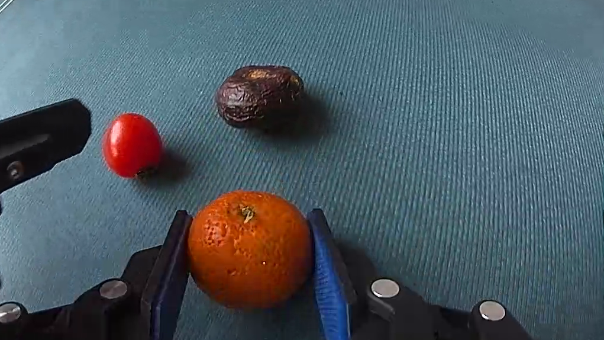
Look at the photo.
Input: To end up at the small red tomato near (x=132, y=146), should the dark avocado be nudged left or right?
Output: left
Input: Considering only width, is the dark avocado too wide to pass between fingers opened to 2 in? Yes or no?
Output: no
